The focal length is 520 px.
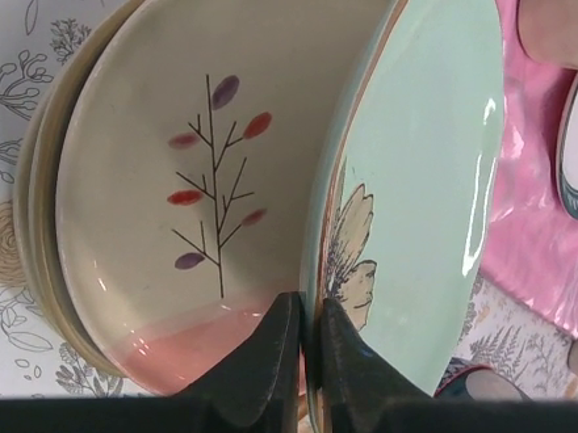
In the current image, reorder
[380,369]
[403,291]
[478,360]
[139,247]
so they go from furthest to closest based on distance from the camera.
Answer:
[478,360]
[403,291]
[139,247]
[380,369]

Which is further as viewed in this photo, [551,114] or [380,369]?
[551,114]

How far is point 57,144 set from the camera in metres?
0.169

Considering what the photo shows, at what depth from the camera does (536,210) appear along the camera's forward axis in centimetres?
44.0

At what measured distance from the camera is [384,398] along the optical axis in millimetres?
75

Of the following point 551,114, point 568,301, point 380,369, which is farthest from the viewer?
point 568,301

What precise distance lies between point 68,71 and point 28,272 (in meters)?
0.086

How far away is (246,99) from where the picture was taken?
203 mm

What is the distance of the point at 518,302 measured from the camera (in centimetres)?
50.6

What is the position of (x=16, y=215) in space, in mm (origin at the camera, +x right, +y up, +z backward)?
(-105, 0, -204)

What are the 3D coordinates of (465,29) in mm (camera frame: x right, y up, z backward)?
(65, 68, -188)

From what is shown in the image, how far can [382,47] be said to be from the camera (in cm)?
13.9

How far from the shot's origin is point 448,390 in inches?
14.07

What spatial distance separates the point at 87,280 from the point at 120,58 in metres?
0.077

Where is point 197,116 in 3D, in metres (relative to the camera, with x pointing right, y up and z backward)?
(-0.033, 0.037, -0.193)

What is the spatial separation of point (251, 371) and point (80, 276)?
117mm

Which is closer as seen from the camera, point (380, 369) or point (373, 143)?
point (380, 369)

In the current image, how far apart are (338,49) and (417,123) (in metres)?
0.053

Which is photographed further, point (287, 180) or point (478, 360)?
point (478, 360)

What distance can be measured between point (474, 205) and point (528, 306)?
293mm

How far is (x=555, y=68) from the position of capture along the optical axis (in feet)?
1.326

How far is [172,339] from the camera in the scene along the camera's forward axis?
0.711ft

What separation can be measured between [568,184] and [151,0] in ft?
1.397
